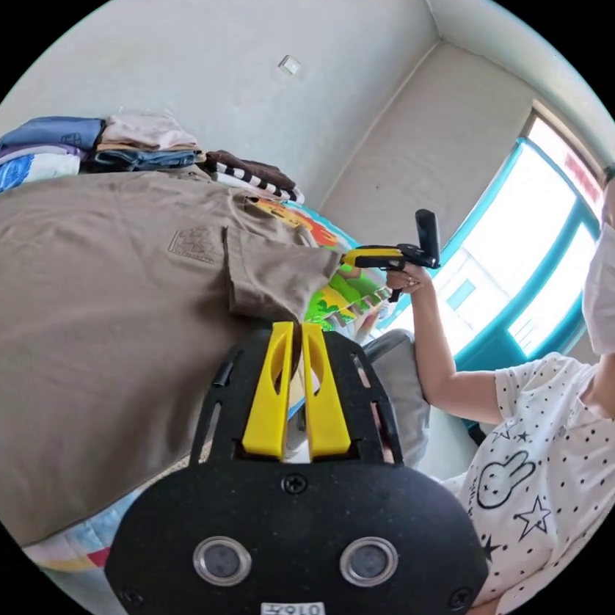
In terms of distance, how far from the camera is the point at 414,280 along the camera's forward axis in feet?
1.247

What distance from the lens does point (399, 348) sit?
1.446ft

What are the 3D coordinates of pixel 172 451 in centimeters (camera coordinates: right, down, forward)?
(-9.4, 9.9, 10.1)

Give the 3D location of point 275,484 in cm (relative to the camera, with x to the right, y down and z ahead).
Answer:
(-0.8, 4.7, 4.2)

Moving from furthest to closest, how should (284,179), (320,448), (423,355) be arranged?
(284,179) > (423,355) > (320,448)

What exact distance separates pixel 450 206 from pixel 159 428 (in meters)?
2.059

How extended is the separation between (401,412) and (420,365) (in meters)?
0.112

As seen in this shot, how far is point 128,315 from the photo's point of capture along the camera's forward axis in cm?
15.0

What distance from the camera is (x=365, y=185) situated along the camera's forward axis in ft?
5.598

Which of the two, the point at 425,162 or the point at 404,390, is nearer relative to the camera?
the point at 404,390

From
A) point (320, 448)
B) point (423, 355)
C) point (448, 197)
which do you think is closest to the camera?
point (320, 448)

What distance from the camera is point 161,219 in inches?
11.72

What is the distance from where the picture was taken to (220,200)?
1.587 ft

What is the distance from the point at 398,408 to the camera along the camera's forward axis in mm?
391

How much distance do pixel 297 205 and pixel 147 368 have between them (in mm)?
981

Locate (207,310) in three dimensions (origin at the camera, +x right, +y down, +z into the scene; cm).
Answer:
(-10.9, 0.3, 20.9)

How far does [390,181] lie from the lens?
1.581 meters

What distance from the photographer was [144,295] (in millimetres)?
176

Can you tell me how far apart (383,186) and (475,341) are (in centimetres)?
162.8

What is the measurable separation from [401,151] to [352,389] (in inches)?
84.67

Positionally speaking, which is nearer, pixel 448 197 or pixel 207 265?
pixel 207 265

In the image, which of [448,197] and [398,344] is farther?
[448,197]

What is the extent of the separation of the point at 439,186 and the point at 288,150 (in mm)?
1264
